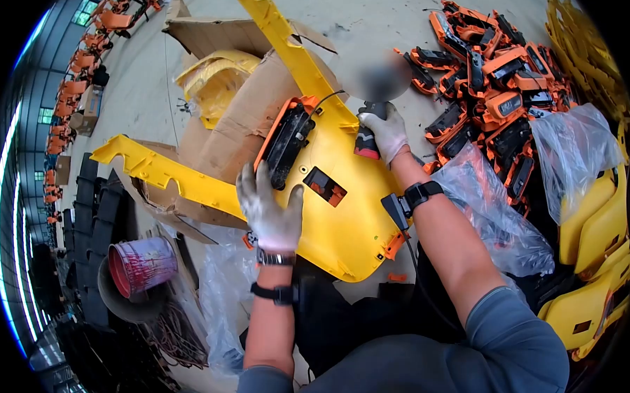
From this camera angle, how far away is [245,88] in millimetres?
408

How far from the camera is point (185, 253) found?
1.086 m

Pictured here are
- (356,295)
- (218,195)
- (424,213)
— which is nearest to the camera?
(424,213)

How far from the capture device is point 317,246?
0.479 meters

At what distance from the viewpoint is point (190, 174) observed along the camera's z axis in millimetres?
390

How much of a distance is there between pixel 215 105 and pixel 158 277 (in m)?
0.946

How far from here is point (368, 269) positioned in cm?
48.2

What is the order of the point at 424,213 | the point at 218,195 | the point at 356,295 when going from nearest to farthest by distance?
the point at 424,213 → the point at 218,195 → the point at 356,295

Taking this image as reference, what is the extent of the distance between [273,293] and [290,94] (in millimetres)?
415

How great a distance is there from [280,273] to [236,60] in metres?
0.732

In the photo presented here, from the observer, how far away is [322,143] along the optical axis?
0.507 metres

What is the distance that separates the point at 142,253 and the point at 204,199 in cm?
83.0

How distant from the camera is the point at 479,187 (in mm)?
606

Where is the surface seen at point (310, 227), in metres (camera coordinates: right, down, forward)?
(-0.011, 0.072, 0.496)

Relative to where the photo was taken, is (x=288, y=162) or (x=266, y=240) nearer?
(x=266, y=240)

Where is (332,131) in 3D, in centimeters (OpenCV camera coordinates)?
(4.1, -15.5, 49.6)

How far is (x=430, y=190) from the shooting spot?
1.024 ft

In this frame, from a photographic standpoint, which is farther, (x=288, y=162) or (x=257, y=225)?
(x=288, y=162)

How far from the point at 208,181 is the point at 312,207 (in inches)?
9.63

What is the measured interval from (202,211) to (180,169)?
12.6cm

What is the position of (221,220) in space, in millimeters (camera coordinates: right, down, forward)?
(-240, 60, 513)

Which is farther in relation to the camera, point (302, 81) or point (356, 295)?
point (356, 295)

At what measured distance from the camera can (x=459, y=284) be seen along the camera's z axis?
0.231 meters
